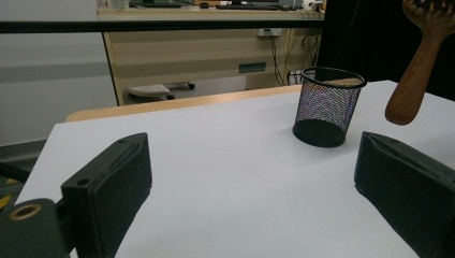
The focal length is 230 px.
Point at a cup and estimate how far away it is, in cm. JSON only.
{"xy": [332, 85], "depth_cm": 30.1}
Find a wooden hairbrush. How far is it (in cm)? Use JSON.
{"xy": [430, 13], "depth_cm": 24.1}
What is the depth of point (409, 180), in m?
0.072
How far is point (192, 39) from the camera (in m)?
1.374
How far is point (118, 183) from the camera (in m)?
0.070
